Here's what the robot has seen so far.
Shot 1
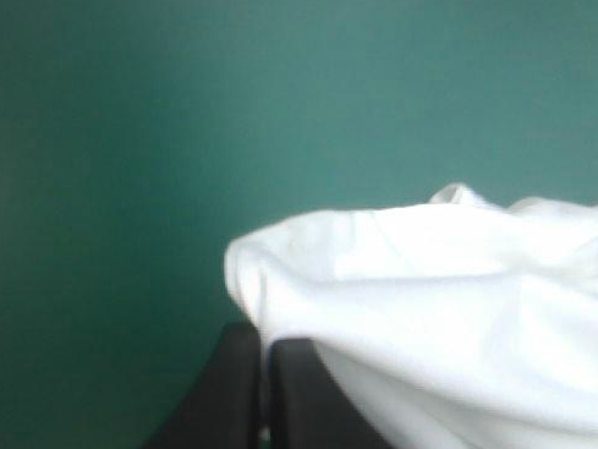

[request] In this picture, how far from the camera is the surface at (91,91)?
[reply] The camera is separated from the surface at (91,91) by 28.2 centimetres.
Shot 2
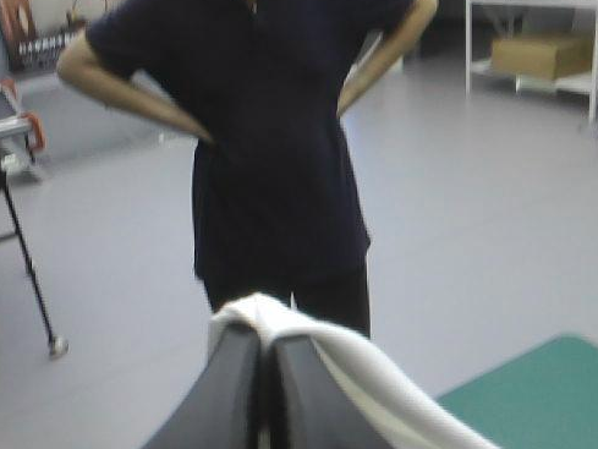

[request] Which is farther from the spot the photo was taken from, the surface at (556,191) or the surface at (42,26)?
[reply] In this photo, of the surface at (556,191) and the surface at (42,26), the more distant one is the surface at (42,26).
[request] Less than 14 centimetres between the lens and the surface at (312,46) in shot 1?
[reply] Nope.
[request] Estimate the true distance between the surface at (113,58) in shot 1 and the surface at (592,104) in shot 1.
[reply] Measured point to point, the surface at (113,58) in shot 1 and the surface at (592,104) in shot 1 are 21.8 centimetres apart.
